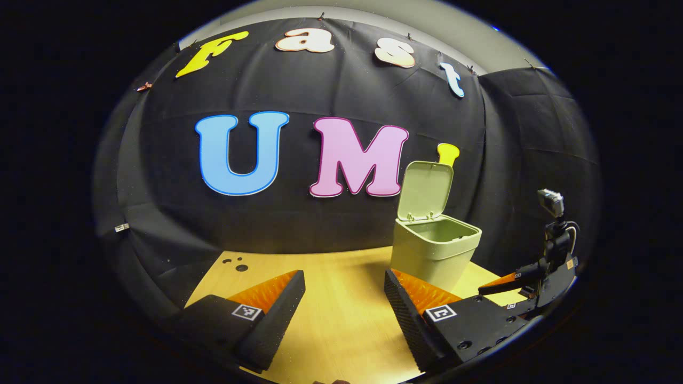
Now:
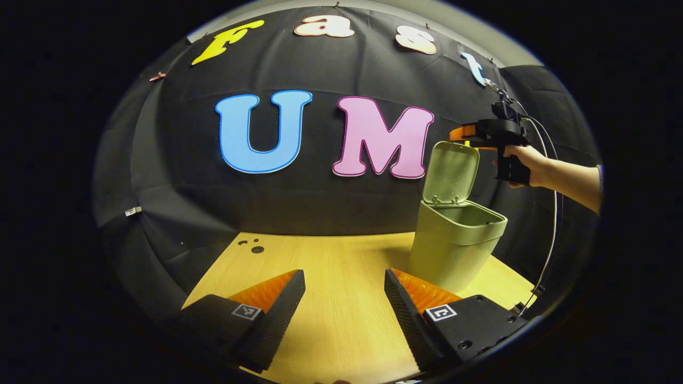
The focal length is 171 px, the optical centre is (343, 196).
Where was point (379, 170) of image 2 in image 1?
[355, 190]
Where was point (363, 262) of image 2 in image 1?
[344, 277]
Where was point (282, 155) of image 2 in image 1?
[261, 177]
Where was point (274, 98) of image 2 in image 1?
[252, 119]
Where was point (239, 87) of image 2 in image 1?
[219, 106]
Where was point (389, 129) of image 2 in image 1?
[364, 149]
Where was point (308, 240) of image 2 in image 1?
[289, 258]
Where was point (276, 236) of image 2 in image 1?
[259, 254]
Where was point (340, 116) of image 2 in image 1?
[316, 137]
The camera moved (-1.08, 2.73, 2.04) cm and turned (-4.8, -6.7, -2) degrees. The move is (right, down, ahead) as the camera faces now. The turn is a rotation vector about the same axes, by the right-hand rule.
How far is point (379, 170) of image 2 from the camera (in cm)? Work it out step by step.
Match in image 1: (355, 190)
Lens distortion: small
Corrected for the turn = (355, 190) rotated by (4.8, 6.7, 2) degrees = (376, 176)
Parallax in y = 176 - 170 = 6 px, too small to triangulate
Estimated depth ~ 59.0 cm
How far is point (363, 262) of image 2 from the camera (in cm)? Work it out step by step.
Match in image 1: (344, 277)
Lens distortion: too large to triangulate
Estimated depth ~ 56.4 cm
